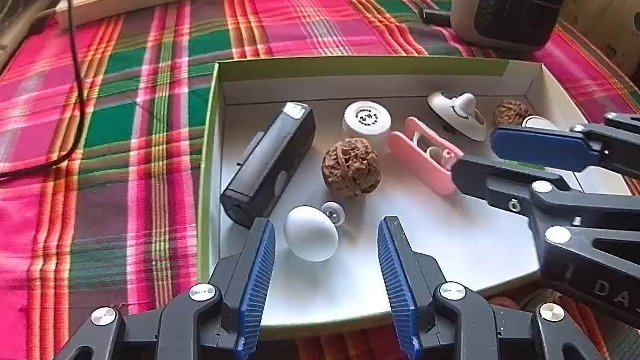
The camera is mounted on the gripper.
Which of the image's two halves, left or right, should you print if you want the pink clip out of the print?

left

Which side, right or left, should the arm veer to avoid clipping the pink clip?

left

